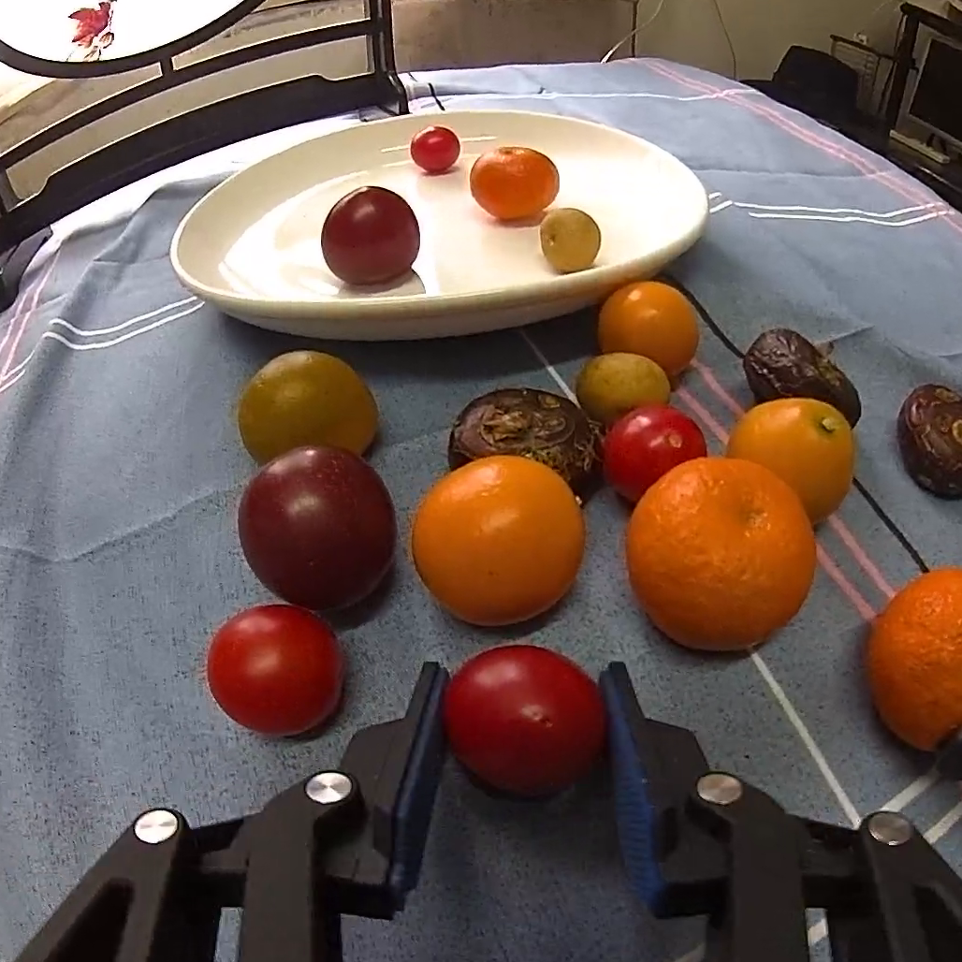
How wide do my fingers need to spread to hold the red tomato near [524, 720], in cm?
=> 2.9
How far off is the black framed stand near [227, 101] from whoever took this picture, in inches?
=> 12.0
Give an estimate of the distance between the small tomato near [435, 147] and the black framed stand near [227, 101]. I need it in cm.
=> 21.3
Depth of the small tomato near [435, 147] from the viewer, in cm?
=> 27.6
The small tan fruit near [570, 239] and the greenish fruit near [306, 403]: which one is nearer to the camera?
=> greenish fruit
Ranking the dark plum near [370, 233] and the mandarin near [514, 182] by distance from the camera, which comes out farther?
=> mandarin
